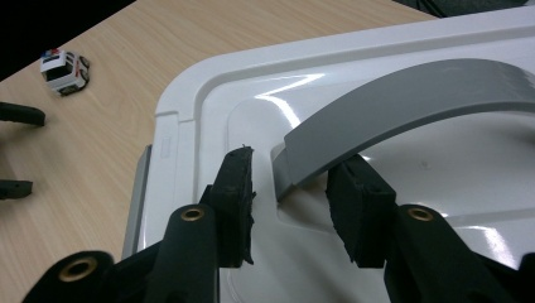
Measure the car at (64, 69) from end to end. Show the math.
Actual span ≈ 5.4 cm
Opposite edges: (64, 51), (64, 95)
Span in pixels = 95 - 51 = 44 px
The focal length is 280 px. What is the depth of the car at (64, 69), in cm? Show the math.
Depth = focal length · actual span / span in pixels = 280 · 5.4 / 44 = 34.4 cm
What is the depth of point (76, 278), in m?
0.05
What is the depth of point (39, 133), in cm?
32.9
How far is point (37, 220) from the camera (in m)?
0.27
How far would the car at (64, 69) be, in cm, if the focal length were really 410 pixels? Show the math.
Depth = focal length · actual span / span in pixels = 410 · 5.4 / 44 = 50.3 cm
